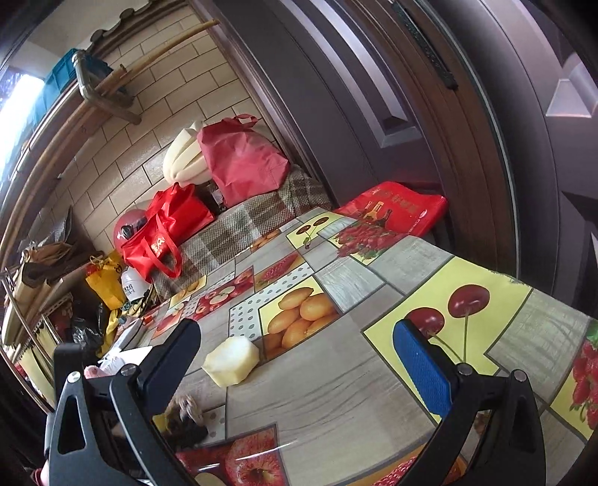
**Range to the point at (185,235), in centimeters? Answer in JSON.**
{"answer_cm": 74.7}

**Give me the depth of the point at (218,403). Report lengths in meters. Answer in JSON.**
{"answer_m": 0.198}

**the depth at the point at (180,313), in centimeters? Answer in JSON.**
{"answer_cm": 50.1}

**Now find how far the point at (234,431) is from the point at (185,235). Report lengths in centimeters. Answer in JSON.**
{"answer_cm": 71.4}

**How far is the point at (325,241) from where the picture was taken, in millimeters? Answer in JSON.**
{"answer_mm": 422}

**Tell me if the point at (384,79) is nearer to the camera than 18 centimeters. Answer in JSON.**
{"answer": false}

